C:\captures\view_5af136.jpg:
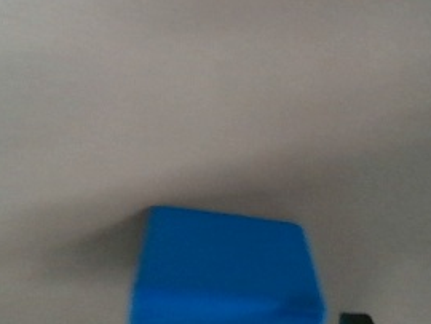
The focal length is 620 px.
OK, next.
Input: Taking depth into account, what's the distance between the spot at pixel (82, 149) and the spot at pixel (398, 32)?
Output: 10.3 centimetres
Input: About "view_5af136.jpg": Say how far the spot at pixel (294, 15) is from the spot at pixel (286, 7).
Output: 0.3 centimetres
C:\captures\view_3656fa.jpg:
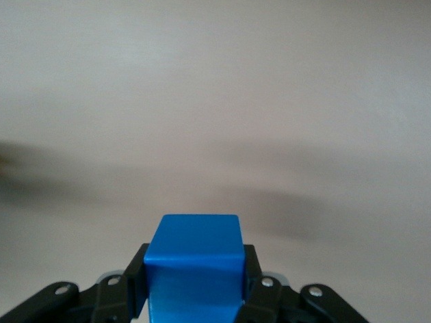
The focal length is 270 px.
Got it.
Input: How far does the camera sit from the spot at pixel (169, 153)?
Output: 35.0 centimetres
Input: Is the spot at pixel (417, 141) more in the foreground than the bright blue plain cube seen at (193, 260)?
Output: no
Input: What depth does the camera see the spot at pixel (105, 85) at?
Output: 33.2 centimetres
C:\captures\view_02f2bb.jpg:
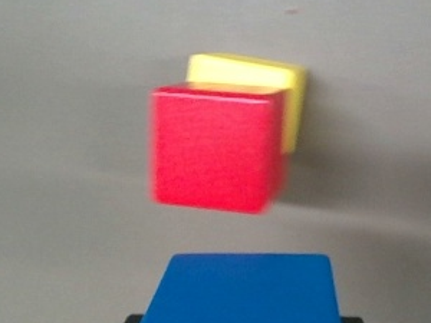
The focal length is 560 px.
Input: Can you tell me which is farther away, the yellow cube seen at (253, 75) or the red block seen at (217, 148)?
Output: the yellow cube
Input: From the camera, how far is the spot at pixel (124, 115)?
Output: 33.8 centimetres
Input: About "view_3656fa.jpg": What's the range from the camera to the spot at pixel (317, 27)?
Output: 30.5 centimetres
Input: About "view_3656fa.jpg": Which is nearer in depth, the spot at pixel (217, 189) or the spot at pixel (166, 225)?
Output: the spot at pixel (166, 225)
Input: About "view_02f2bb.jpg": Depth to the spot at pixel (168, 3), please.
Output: 31.6 centimetres
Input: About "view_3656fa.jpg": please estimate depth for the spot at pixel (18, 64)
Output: 33.1 centimetres
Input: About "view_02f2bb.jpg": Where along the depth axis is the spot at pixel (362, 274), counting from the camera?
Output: 31.6 centimetres
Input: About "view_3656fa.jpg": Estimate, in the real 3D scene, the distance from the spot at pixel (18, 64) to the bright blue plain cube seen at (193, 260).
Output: 35.7 centimetres
